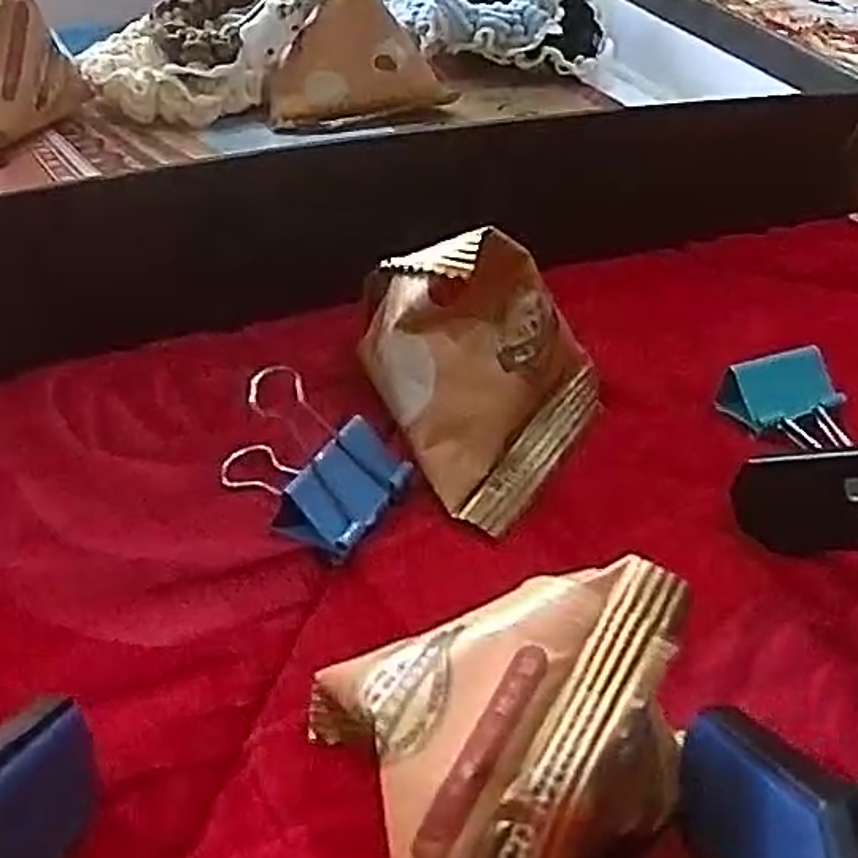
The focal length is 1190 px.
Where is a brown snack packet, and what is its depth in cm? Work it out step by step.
Location: (469, 351)
Edges: (411, 252), (543, 483)
Apparent size = √((543 - 411)² + (483 - 252)²) = 266 px
Physical size ≈ 5.0 cm
Depth = focal length × physical size / apparent size = 1190 × 5.0 / 266 = 22.4 cm
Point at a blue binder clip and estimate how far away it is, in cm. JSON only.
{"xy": [777, 394], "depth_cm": 24.9}
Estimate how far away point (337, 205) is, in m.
0.257
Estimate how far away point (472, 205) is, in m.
0.273
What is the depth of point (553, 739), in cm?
12.8
